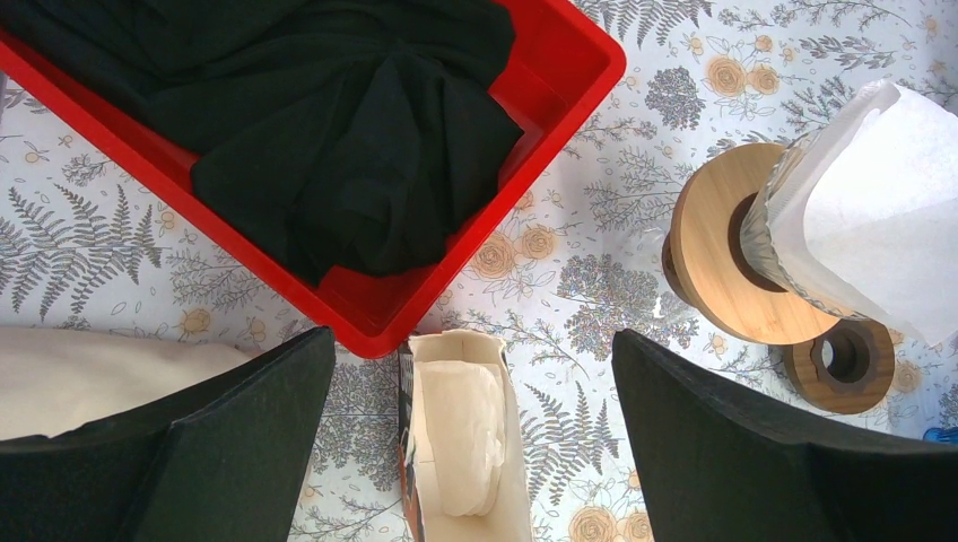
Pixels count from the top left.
Prompt: Sideways distance, fingertips to the red tray at (567, 62)? Reply in plain English.
Response: Laterally, the red tray at (567, 62) lies away from the gripper tips by 7.1 cm to the right.

Prompt: Would you say the round wooden holder at (759, 313) is left or right of the gripper? Reply in plain English.
Response: To center on the round wooden holder at (759, 313), the arm must translate right.

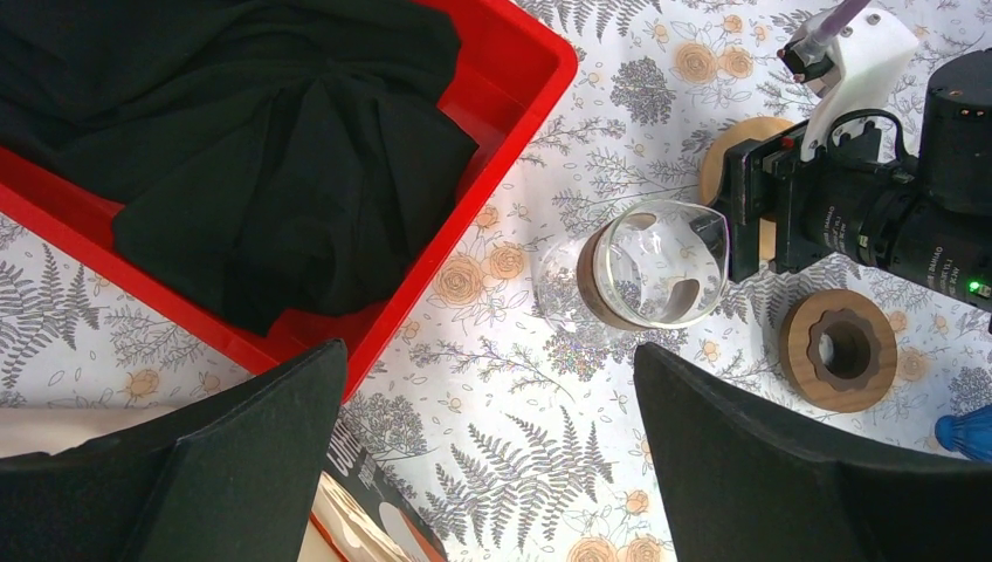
Prompt: Sideways distance, fingertips to the red tray at (518, 64)? Reply in plain English.
Response: Laterally, the red tray at (518, 64) lies away from the gripper tips by 1.7 cm to the right.

Prompt: Would you say the darker walnut-toned disc at (845, 385) is left or right of the gripper? Reply in plain English.
Response: To center on the darker walnut-toned disc at (845, 385), the arm must translate right.

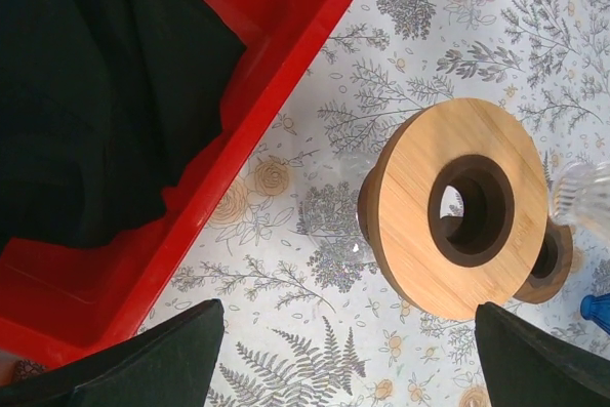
Prompt: Sideways distance, fingertips to the red tray at (68, 299)? Reply in plain English.
Response: Laterally, the red tray at (68, 299) lies away from the gripper tips by 17.3 cm to the left.

